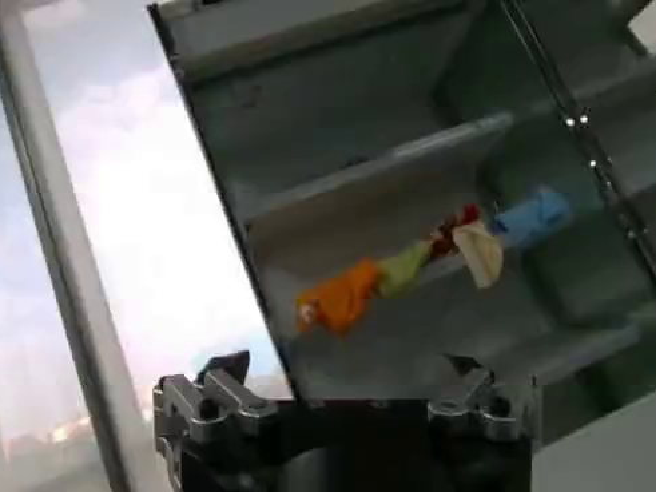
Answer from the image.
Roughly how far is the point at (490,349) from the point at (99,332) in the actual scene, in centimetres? roughly 140 centimetres
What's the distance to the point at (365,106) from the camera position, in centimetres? I'd say 165 centimetres.
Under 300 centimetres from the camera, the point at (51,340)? Yes
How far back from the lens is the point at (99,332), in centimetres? The camera is 160 centimetres from the point at (99,332).
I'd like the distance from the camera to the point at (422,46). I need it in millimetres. The camera is 1474 millimetres from the point at (422,46).
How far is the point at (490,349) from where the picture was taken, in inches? Around 59 inches.
